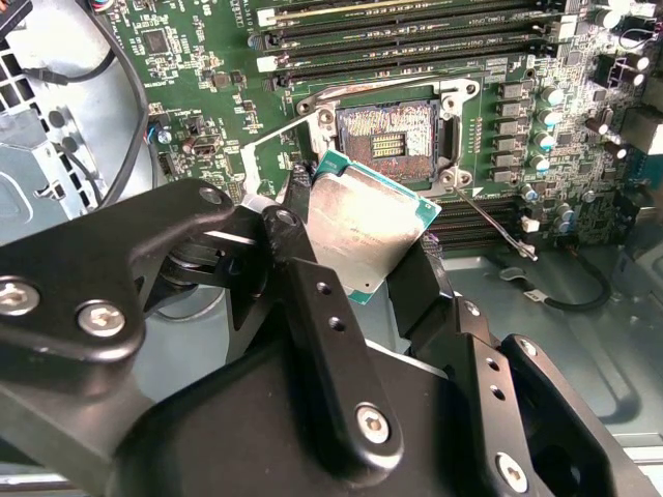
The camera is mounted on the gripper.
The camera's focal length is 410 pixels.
measured distance the cpu located at (365,222) to pixel (524,303):
17 centimetres
measured distance pixel (295,323) to the thin locking lever located at (512,242):
24 centimetres
measured distance pixel (123,45) to pixel (151,183):
9 centimetres
measured distance pixel (399,390) to pixel (111,269):
6 centimetres
farther target (the thin locking lever located at (512,242), pixel (111,269)):
The thin locking lever located at (512,242)
viewer distance to pixel (524,303):
26 centimetres
lens-to-pixel (295,323) distance:
8 centimetres
